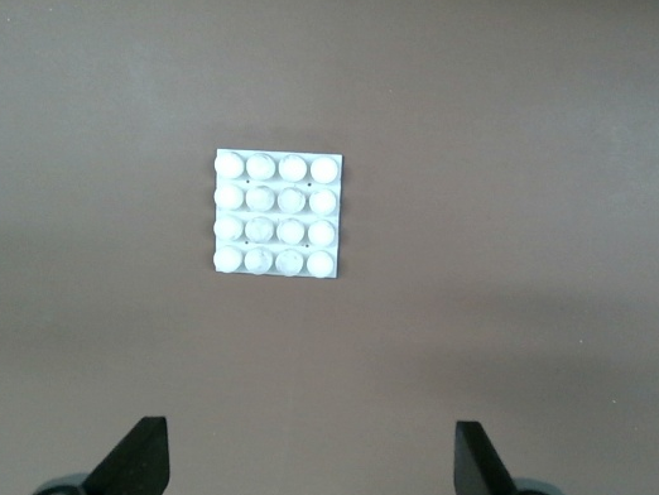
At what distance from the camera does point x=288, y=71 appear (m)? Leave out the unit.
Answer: 0.492
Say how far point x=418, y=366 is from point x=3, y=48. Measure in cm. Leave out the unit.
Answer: 54.3
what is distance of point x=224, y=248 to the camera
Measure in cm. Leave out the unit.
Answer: 51.3
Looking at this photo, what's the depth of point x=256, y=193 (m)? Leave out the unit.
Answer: 0.491
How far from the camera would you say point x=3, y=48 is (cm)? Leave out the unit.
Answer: 50.9
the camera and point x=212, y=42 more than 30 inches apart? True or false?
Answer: false
